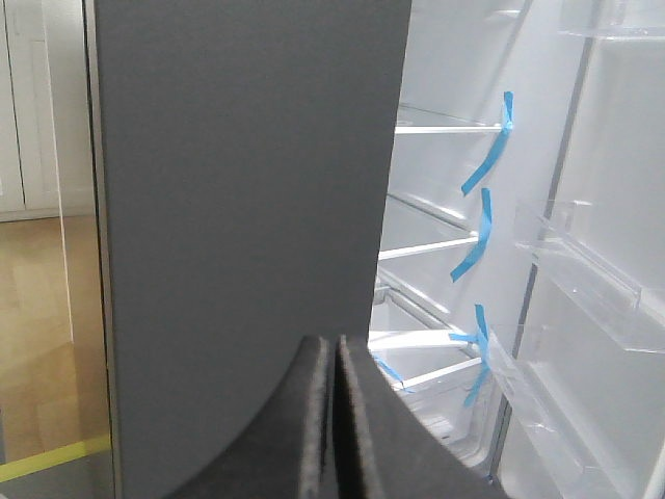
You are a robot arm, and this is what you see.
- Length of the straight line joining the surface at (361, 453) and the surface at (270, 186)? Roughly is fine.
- They're about 65 cm apart.
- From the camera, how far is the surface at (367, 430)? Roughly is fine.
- Estimated at 8 cm.
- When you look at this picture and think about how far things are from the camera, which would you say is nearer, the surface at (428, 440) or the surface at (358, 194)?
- It's the surface at (428, 440).
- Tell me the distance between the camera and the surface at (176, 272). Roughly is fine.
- 67 cm.
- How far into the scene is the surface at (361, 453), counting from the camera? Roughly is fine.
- It's about 7 cm away.
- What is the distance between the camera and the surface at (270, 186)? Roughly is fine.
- Maybe 71 cm.
